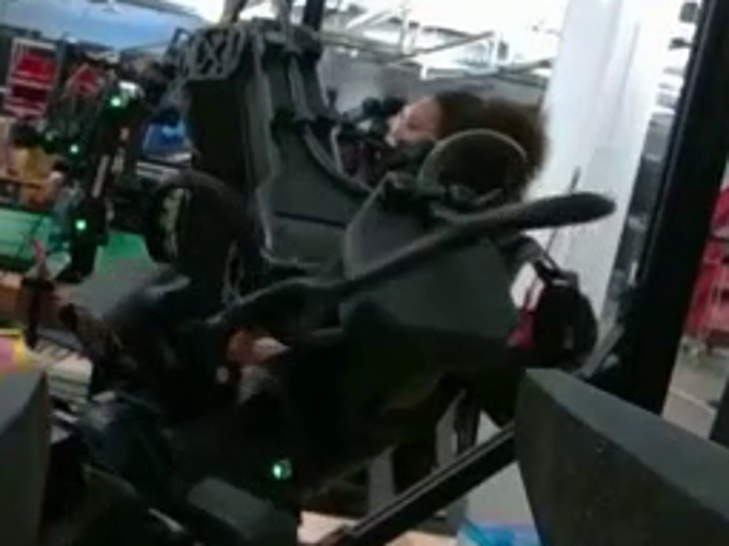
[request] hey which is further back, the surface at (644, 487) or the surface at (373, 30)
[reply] The surface at (373, 30) is further.
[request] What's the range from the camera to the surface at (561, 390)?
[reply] That's 10.3cm.
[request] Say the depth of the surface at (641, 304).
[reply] That's 75.2cm.
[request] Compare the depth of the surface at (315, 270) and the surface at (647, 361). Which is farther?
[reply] The surface at (647, 361) sits farther back.
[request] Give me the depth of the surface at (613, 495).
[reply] Roughly 9.1cm from the viewpoint.
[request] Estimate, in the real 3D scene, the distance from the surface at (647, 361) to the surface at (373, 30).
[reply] I get 432.3cm.
